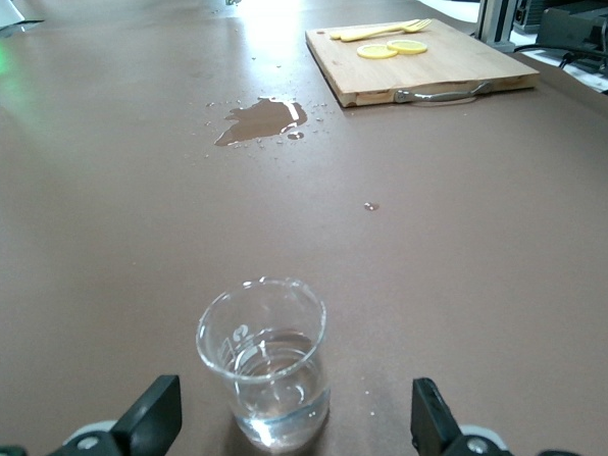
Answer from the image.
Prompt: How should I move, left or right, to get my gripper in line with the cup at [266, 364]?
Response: Left

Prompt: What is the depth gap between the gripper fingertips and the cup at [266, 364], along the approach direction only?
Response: 3.6 centimeters

